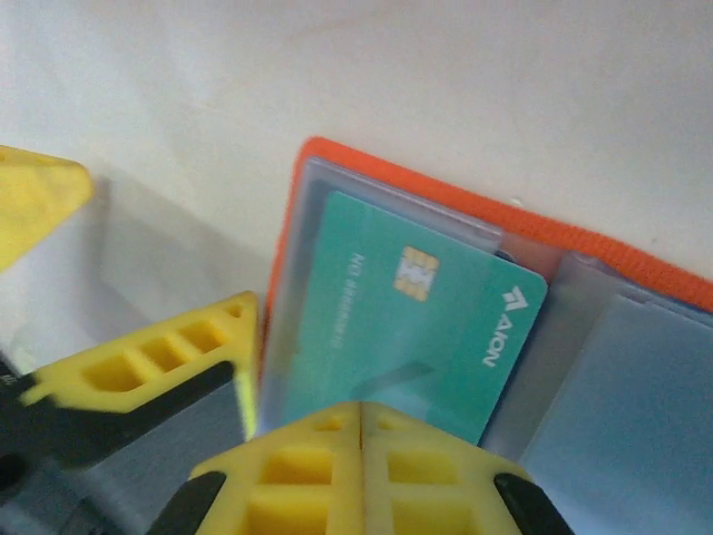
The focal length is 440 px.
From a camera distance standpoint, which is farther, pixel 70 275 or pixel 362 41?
pixel 70 275

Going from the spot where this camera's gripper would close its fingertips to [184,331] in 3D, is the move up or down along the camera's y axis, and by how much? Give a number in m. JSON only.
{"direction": "up", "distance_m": 0.018}

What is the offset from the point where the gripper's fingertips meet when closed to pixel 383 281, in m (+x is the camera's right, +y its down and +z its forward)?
(0.006, -0.030, 0.018)

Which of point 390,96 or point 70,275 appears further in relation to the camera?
point 70,275

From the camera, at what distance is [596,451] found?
9.1 centimetres

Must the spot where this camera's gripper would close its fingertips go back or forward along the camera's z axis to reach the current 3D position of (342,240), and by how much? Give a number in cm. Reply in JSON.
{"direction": "forward", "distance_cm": 2.2}

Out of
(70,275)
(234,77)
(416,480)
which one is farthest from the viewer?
(70,275)

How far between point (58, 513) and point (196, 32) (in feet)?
0.43

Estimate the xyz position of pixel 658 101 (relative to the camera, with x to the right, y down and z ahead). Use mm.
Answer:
(53, -29, 76)

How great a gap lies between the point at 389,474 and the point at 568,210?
0.06 m

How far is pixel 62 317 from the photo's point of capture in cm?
24.2

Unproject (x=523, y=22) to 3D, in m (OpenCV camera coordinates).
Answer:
(0.033, -0.048, 0.085)

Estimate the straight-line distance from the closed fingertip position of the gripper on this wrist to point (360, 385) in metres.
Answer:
0.03

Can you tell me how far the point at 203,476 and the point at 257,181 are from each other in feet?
0.30

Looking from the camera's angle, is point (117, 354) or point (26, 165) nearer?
point (117, 354)

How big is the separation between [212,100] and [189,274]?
0.06 metres

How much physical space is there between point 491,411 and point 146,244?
145 mm

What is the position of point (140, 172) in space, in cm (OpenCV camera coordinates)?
(-8.2, -3.7, 16.8)

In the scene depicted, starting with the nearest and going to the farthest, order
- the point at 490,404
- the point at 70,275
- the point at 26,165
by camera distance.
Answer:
the point at 490,404
the point at 26,165
the point at 70,275

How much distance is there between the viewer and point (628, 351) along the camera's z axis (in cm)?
8.3

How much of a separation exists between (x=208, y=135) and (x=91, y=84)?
7.3cm

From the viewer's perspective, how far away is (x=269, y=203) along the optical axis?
133mm

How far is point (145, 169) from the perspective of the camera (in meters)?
0.17

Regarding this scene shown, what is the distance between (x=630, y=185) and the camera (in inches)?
3.19

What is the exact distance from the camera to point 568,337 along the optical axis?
0.09 metres

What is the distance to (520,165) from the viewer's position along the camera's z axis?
0.298ft

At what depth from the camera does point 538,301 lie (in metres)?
0.09
